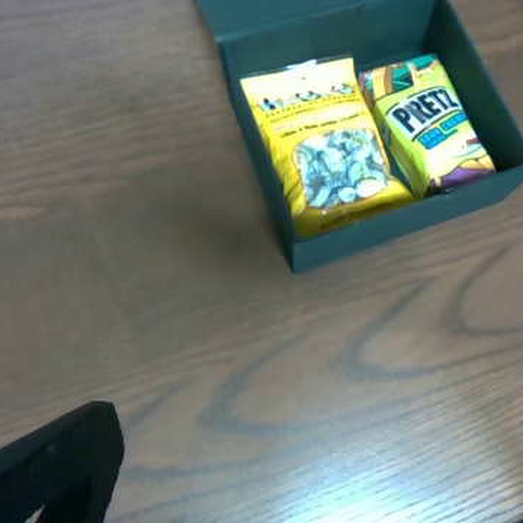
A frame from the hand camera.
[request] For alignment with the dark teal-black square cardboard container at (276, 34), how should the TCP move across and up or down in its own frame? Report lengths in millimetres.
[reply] 47 millimeters to the left, 71 millimeters up.
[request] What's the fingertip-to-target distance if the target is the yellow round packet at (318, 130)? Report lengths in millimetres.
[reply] Roughly 343 millimeters.
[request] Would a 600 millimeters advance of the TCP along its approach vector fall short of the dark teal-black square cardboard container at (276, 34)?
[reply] No.
